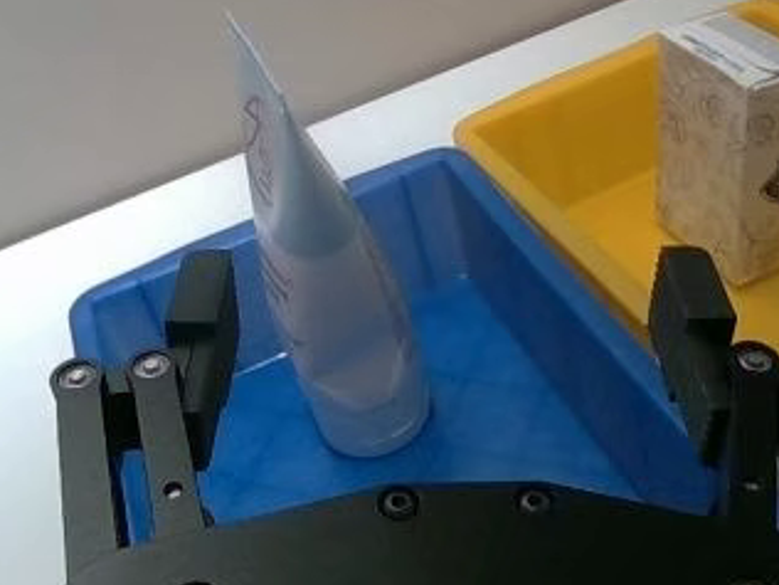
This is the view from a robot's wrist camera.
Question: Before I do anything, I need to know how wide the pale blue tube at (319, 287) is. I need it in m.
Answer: 0.038

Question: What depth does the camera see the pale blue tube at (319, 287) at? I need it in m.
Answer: 0.325

